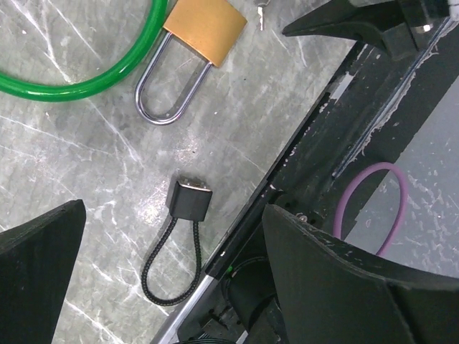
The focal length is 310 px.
> How far are the pincers' tips from the small lock?
1. 4.1 inches
2. 6.6 inches
2. 6.6 inches
